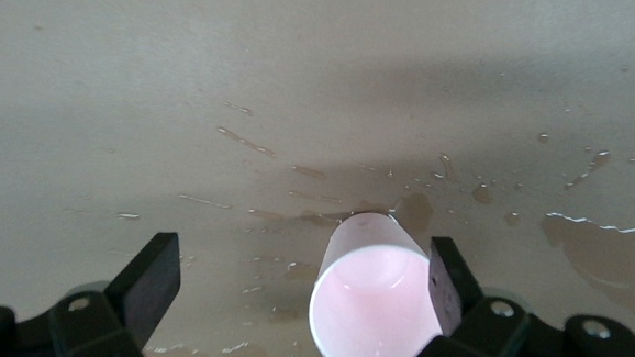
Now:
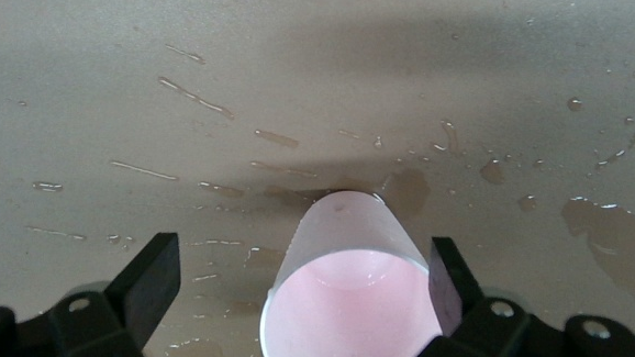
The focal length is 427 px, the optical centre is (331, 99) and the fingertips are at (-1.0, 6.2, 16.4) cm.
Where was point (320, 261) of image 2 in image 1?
[346, 268]
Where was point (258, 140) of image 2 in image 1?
[295, 173]
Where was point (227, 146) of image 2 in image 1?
[271, 180]
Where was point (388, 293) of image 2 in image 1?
[403, 295]
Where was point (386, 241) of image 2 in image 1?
[400, 247]
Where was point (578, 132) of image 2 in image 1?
[548, 160]
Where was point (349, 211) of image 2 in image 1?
[370, 226]
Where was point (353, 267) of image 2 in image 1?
[374, 273]
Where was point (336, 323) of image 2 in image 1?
[363, 318]
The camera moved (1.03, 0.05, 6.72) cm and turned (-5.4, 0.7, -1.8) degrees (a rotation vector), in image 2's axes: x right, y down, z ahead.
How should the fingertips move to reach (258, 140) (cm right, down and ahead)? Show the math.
Same point in image 1: (295, 173)
Lens distortion: small
Without the rotation = (295, 173) rotated by (5.4, -0.7, 1.8) degrees = (289, 131)
Parallax in x = 289 − 258 = 31 px
Pixels from centre = 289 − 331 = -42 px
Depth = (focal length × move right − pixels from centre × move ahead) / parallax = (427 × 1.03 − (-42) × 6.72) / 31 = (439.81 − (-282.24)) / 31 = 722.05 / 31 = 23.3 cm
Right of the camera = (x − centre x) × depth / focal length = (258 − 331) × 23.3 / 427 = -4.0 cm
Down from the camera = (y − centre y) × depth / focal length = (140 − 99) × 23.3 / 427 = 2.2 cm
Offset = (right, down, depth) − fingertips = (-4.0, 2.2, 23.3) − (-1.0, 6.2, 16.4) = (-3.0, -4.0, 6.9) cm
Between the fingers? no
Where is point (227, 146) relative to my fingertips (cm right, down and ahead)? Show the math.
Same point in image 1: (271, 180)
Lens distortion: small
Without the rotation = (271, 180) rotated by (5.4, -0.7, 1.8) degrees = (265, 137)
Parallax in x = 265 − 227 = 38 px
Pixels from centre = 265 − 331 = -66 px
Depth = (focal length × move right − pixels from centre × move ahead) / parallax = (427 × 1.03 − (-66) × 6.72) / 38 = (439.81 − (-443.52)) / 38 = 883.33 / 38 = 23.2 cm
Right of the camera = (x − centre x) × depth / focal length = (227 − 331) × 23.2 / 427 = -5.7 cm
Down from the camera = (y − centre y) × depth / focal length = (146 − 99) × 23.2 / 427 = 2.6 cm
Offset = (right, down, depth) − fingertips = (-5.7, 2.6, 23.2) − (-1.0, 6.2, 16.4) = (-4.7, -3.6, 6.8) cm
Between the fingers? no
